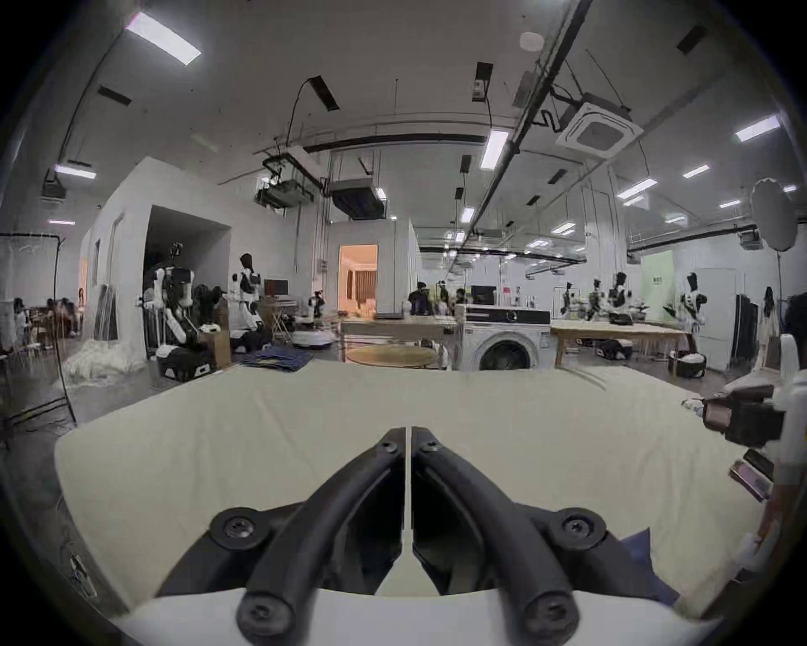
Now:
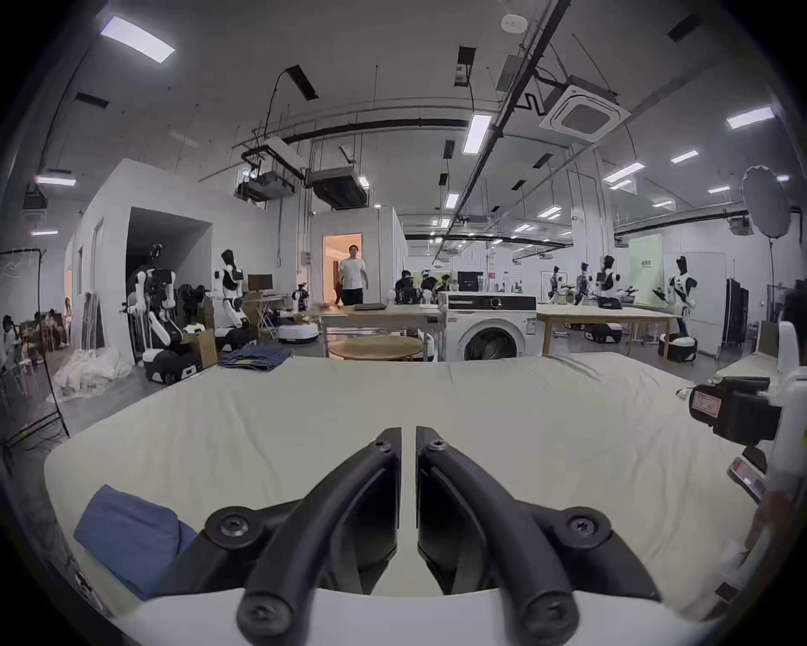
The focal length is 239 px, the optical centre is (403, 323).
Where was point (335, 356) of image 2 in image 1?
[351, 362]
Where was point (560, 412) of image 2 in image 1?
[571, 417]
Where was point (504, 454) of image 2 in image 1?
[521, 451]
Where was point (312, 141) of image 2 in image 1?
[331, 152]
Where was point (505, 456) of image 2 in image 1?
[522, 453]
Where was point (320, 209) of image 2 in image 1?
[337, 218]
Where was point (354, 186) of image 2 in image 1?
[372, 197]
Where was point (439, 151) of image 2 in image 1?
[456, 165]
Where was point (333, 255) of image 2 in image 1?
[349, 264]
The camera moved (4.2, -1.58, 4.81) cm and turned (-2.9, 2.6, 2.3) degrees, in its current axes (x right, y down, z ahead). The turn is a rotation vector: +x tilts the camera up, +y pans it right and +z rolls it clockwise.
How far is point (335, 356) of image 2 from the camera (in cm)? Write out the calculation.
Same point in image 1: (351, 362)
Lens distortion: small
Without the rotation = (351, 362) rotated by (2.9, -2.6, -2.3) degrees = (341, 352)
Disparity in x = 341 - 335 = 6 px, too small to triangulate
Estimated depth ≈ 172.2 cm
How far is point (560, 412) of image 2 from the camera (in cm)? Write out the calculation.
Same point in image 1: (571, 417)
Lens distortion: too large to triangulate
Estimated depth ≈ 50.7 cm
